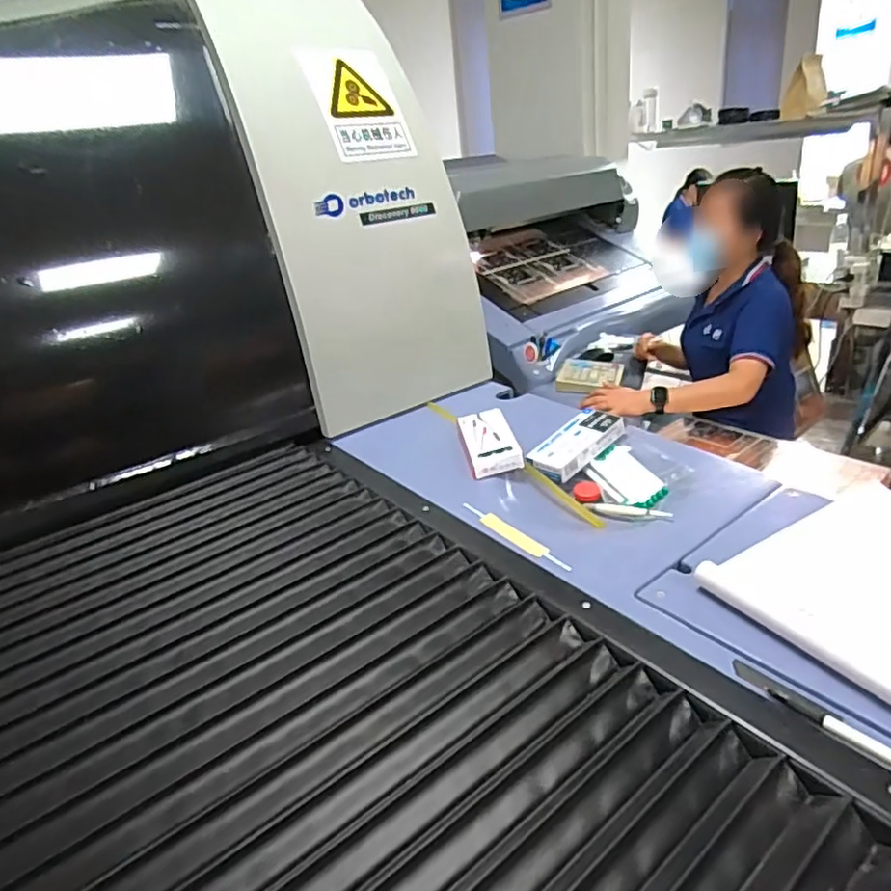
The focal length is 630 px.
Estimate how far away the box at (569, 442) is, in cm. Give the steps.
Edges: (541, 472), (613, 415)
True size ≈ 13.5 cm
Size in the image = √((613 − 541)² + (472 − 415)²) = 92 px
Depth = focal length × true size ÷ size in the image = 630 × 13.5 ÷ 92 = 92.4 cm
